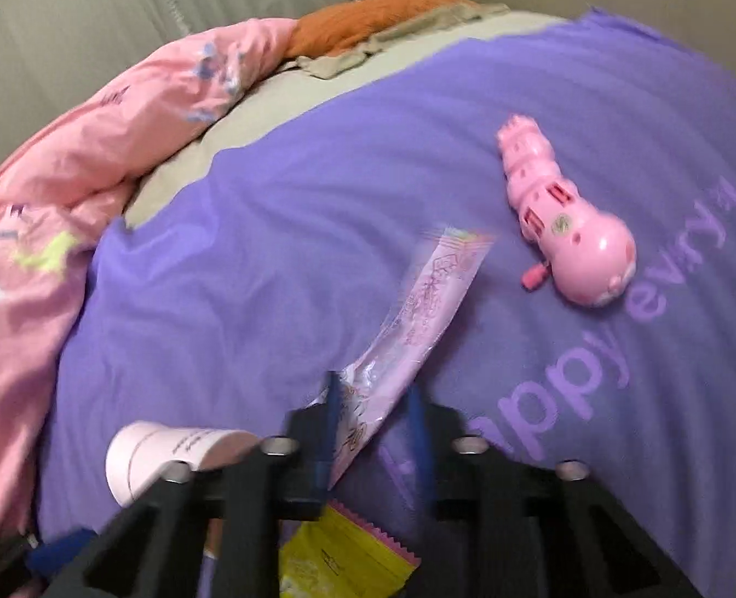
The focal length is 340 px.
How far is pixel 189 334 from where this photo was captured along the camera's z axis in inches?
7.34

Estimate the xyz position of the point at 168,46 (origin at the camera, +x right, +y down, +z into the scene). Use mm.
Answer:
(-407, -511, 451)

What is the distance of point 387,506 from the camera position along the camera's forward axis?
0.334ft

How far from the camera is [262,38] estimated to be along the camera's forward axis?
0.52m

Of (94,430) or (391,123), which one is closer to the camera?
(94,430)

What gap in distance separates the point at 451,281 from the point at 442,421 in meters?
0.05

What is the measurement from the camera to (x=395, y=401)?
0.12 meters

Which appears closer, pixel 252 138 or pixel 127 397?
pixel 127 397

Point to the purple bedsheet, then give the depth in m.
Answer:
(272, 237), 0.209 m

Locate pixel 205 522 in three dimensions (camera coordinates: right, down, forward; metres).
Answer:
(-0.039, 0.054, 0.061)

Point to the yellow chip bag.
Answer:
(339,576)

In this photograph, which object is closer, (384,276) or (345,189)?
(384,276)

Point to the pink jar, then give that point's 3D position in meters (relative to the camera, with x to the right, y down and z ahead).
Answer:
(151, 449), at (-0.082, 0.057, 0.101)

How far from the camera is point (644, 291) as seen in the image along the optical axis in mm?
110

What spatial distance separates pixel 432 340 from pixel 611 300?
0.08 meters

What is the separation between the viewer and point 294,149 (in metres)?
0.29

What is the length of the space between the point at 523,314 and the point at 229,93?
0.63m

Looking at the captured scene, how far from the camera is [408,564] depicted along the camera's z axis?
3.10 inches

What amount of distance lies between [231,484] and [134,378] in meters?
0.17

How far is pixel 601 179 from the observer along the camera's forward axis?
15.1cm

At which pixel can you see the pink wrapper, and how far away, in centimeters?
(414, 313), 12.5 centimeters
